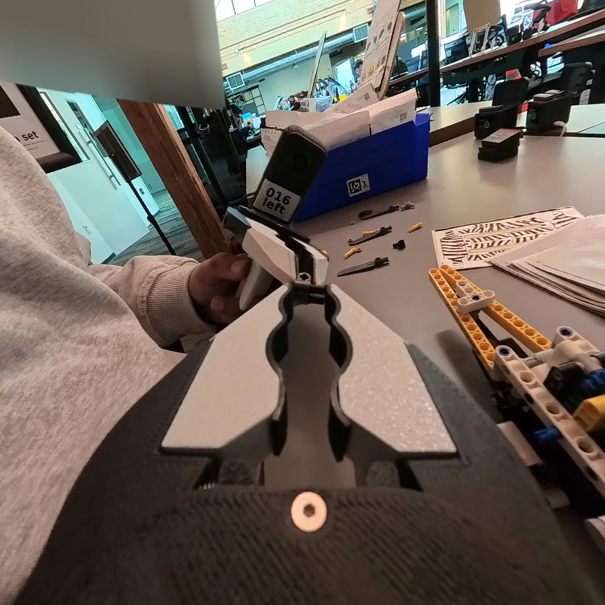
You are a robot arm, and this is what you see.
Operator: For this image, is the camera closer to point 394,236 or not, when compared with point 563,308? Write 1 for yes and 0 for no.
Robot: 0
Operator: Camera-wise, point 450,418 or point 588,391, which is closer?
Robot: point 450,418
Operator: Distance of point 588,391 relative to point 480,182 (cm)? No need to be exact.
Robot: 44 cm
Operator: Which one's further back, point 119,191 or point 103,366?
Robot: point 119,191
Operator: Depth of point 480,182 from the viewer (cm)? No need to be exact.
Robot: 45 cm
